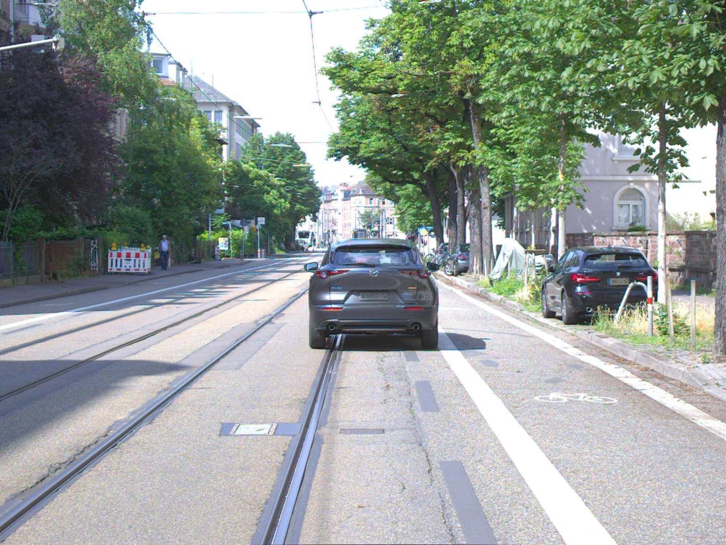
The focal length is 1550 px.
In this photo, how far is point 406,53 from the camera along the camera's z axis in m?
62.7

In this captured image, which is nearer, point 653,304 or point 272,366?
point 272,366

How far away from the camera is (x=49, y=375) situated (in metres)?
17.1

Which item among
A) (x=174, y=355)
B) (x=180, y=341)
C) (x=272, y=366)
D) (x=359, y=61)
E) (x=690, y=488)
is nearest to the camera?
(x=690, y=488)

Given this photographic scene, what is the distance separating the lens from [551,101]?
3542 centimetres

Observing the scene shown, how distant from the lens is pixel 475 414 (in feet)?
43.5

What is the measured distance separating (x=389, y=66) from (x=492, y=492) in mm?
51175

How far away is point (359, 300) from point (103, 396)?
6129mm

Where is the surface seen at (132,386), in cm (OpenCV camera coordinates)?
(-233, 114, 1573)

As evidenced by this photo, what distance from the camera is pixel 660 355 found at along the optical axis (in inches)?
740

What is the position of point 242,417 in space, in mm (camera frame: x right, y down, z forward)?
(-1003, 1197, 12965)

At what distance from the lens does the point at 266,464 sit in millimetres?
10238

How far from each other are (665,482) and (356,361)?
31.4 ft

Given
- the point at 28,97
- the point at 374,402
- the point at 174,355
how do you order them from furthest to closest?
the point at 28,97 > the point at 174,355 > the point at 374,402

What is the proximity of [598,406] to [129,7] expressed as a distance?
59.2m

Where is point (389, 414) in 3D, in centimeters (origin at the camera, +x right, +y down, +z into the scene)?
(23, 120, 1324)

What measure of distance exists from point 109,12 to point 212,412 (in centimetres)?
5976

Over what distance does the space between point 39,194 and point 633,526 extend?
4685cm

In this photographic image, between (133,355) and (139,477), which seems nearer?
(139,477)

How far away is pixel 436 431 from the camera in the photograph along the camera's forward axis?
1217 centimetres

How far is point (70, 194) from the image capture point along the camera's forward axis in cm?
5243

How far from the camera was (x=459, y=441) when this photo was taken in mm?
11488

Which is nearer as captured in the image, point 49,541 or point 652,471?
point 49,541
